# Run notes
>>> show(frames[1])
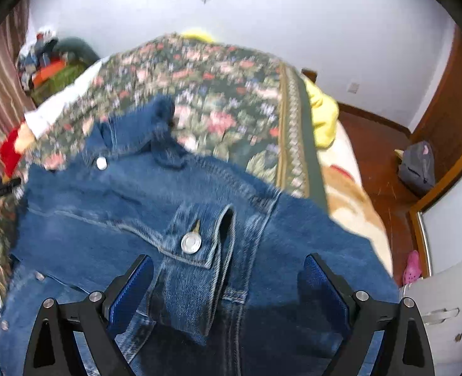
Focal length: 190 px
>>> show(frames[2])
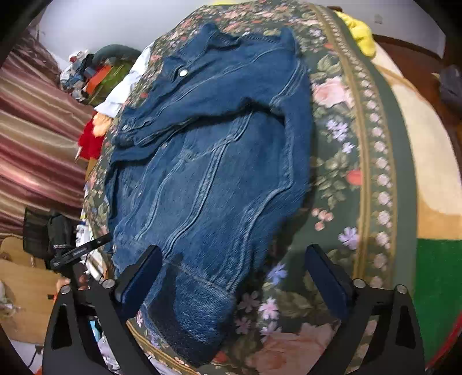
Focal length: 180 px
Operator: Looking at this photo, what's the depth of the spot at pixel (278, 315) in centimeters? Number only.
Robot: 13.1
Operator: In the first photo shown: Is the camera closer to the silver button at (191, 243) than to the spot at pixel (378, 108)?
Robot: yes
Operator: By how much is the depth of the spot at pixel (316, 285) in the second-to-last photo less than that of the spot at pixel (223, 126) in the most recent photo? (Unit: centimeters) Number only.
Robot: 12.6
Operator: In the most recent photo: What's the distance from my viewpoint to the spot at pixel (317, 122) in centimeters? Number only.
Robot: 17.6
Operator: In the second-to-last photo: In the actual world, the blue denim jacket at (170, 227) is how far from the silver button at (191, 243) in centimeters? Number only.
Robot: 2.6
